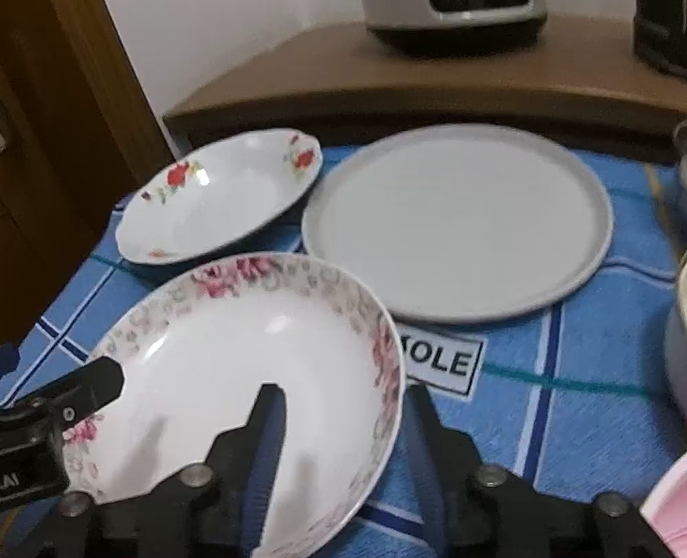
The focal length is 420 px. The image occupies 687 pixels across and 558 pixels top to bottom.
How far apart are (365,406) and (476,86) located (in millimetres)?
274

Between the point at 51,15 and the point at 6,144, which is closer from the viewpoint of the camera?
the point at 51,15

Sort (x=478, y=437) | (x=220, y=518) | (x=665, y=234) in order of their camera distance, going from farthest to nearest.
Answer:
(x=665, y=234)
(x=478, y=437)
(x=220, y=518)

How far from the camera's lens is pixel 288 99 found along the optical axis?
0.39 metres

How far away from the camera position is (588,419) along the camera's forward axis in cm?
14.7

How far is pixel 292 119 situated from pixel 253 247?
0.640 ft

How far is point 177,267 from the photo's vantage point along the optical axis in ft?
0.96

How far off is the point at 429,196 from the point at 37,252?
576mm

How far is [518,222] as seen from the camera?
0.24 meters

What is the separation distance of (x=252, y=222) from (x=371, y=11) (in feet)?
0.89

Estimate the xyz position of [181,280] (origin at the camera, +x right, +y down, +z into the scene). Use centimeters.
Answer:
(-9.4, 0.0, 23.1)

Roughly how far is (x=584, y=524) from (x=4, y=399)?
349 mm

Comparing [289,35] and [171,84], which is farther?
[289,35]

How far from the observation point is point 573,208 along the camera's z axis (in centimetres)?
23.5

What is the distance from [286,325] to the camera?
8.56 inches

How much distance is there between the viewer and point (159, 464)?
17.1 centimetres

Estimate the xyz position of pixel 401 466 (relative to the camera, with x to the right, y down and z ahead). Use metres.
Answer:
(0.024, 0.076, 0.156)

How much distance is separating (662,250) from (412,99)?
239 millimetres

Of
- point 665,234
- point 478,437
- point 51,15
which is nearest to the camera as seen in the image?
point 478,437

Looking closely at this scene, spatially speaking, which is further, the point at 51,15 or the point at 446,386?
the point at 51,15

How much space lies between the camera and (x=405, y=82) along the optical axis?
0.34 metres

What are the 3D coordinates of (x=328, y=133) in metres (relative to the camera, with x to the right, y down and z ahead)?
(-0.015, -0.146, 0.402)

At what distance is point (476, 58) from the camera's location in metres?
0.36
